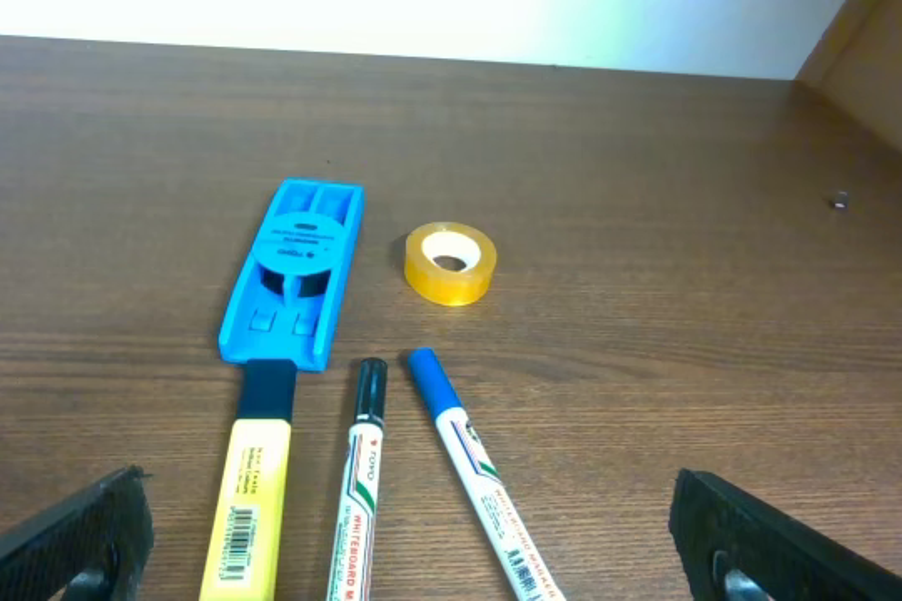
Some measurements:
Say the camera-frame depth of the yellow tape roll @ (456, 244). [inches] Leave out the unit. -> 13.2
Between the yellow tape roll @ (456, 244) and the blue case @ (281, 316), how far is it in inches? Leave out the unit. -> 4.6
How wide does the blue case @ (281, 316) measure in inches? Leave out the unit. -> 2.2
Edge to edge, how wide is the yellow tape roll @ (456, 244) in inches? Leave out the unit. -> 2.0
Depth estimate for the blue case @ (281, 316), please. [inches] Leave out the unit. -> 11.3
